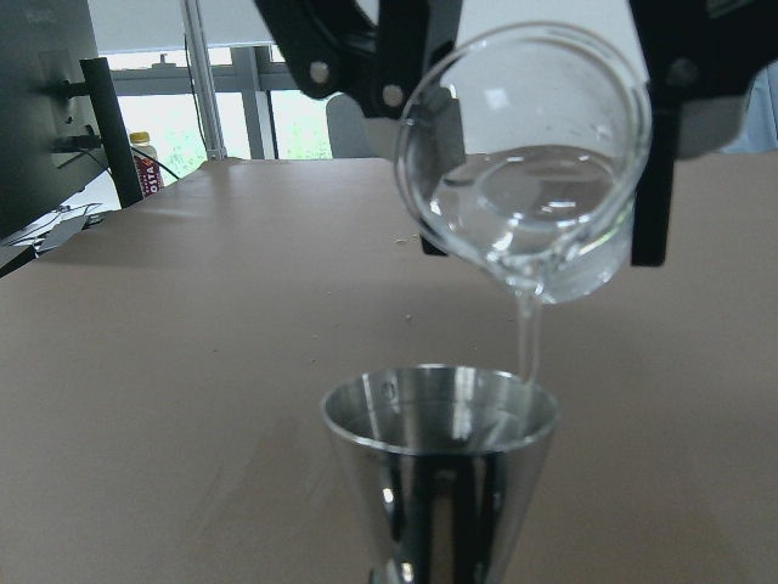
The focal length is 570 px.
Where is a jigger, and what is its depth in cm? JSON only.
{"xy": [463, 416], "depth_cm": 13.5}
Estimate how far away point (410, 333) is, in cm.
52.7
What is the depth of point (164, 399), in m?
0.451
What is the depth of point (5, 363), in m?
0.514
